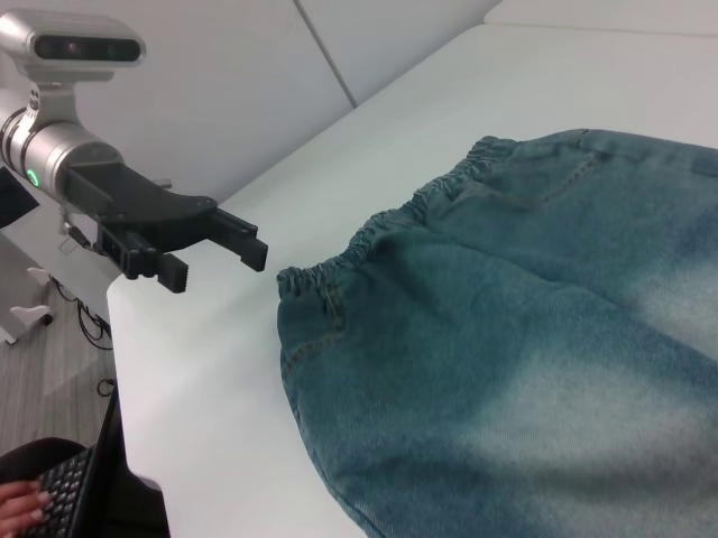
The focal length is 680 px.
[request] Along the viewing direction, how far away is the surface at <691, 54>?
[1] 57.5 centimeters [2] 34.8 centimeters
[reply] 1
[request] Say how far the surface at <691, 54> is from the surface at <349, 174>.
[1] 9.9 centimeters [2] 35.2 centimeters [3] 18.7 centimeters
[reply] 2
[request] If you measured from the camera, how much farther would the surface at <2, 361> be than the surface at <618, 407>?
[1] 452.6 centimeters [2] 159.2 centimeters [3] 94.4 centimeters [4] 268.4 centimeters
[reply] 4
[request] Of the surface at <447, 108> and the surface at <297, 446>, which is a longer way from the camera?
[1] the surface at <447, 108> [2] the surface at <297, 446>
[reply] 1
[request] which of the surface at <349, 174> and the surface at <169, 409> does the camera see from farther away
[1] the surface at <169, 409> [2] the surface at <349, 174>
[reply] 2
